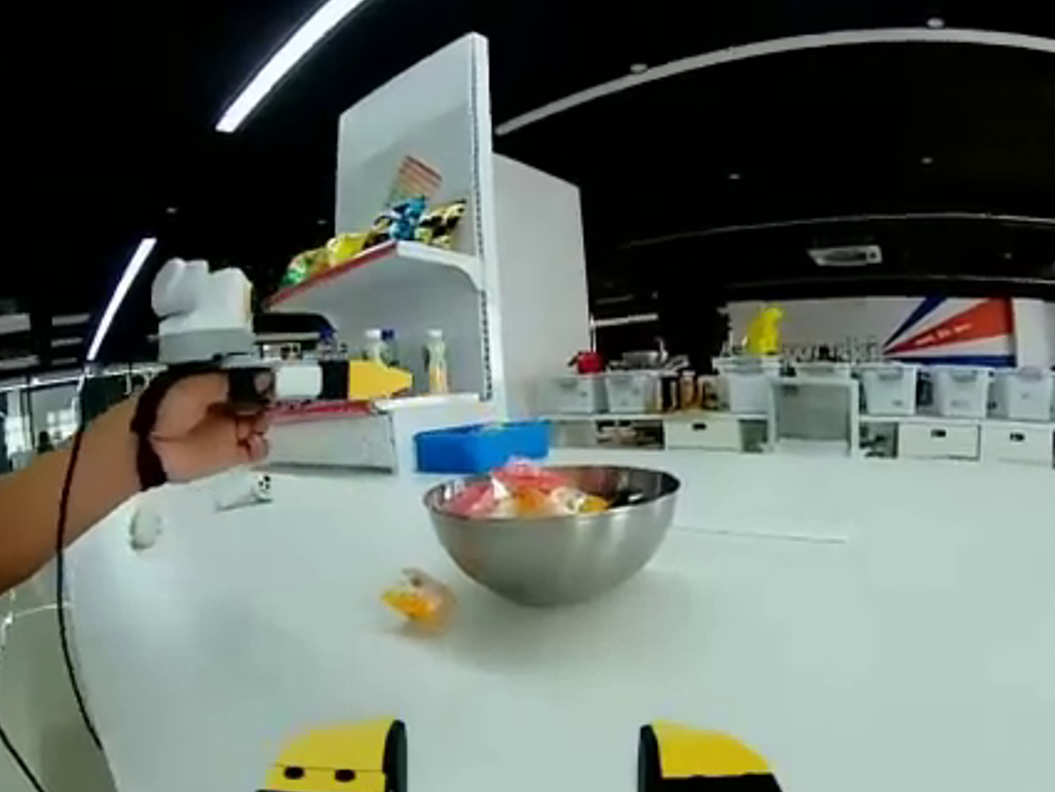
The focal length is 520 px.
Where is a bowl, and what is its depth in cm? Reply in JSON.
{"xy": [552, 557], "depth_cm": 32.9}
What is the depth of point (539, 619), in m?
0.379
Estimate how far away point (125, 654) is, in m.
0.302
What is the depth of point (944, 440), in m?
1.731
